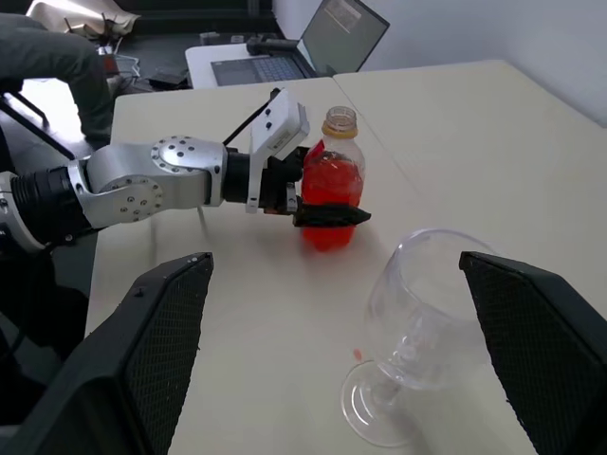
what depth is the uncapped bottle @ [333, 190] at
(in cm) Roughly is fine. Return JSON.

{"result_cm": 34}

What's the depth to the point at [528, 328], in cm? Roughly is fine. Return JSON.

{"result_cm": 8}

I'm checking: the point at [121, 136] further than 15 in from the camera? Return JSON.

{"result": true}

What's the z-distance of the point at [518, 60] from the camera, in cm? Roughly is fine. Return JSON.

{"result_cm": 76}

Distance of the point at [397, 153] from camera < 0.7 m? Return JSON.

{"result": true}

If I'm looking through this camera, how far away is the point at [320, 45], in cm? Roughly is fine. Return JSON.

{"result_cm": 101}

